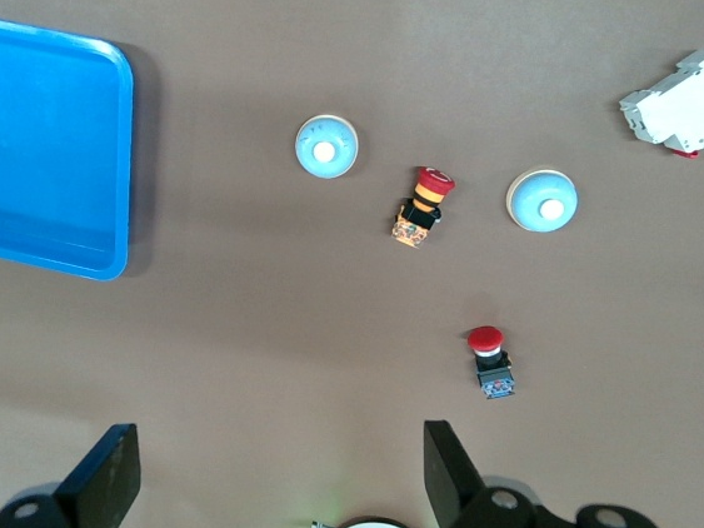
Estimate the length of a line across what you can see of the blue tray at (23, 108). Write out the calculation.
Real size ≈ 26.0 cm
Edges: (15, 260), (22, 25)
Size in the image = √((22 − 15)² + (260 − 25)²) = 235 px
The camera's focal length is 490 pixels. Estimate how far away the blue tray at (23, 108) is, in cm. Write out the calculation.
Depth = focal length × real size / size in the image = 490 × 26.0 / 235 = 54.2 cm
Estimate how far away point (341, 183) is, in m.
0.517
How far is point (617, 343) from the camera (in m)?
0.536
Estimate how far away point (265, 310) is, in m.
0.585
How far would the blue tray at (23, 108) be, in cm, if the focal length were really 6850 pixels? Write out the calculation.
Depth = focal length × real size / size in the image = 6850 × 26.0 / 235 = 757.9 cm
